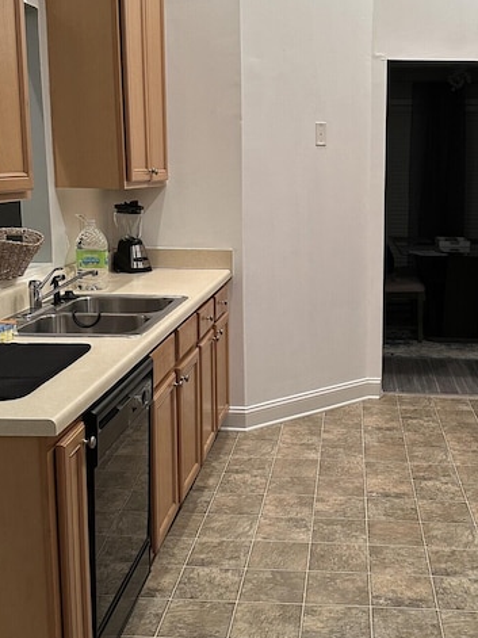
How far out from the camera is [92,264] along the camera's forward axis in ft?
13.4

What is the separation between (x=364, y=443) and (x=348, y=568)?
4.75 ft

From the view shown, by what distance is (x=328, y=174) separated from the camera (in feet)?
16.0

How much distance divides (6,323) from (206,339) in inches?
43.7

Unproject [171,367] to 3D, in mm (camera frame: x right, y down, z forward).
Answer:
(-254, 185, 3192)

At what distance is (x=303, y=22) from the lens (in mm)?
4601

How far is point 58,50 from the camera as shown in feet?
12.3

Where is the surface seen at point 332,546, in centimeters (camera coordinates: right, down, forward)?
(37, 91, 330)

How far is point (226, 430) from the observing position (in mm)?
4746

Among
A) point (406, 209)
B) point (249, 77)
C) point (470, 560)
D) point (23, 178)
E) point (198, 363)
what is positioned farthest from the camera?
point (406, 209)

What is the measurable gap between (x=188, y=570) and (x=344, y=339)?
2.37 meters

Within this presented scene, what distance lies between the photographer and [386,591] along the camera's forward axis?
2.93 m

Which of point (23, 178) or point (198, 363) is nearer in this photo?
point (23, 178)

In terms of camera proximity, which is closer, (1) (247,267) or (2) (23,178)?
(2) (23,178)

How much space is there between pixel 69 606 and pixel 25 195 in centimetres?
127

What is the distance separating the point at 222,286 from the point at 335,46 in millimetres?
1626

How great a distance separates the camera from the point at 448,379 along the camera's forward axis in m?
5.58

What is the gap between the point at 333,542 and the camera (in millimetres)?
3331

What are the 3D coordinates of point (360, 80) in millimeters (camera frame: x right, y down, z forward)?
(738, -1443, 4935)

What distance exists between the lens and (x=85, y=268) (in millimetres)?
4058

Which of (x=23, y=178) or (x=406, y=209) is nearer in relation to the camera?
(x=23, y=178)

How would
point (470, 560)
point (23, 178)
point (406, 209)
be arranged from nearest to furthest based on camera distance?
point (23, 178) → point (470, 560) → point (406, 209)

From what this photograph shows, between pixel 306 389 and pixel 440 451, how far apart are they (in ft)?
3.20
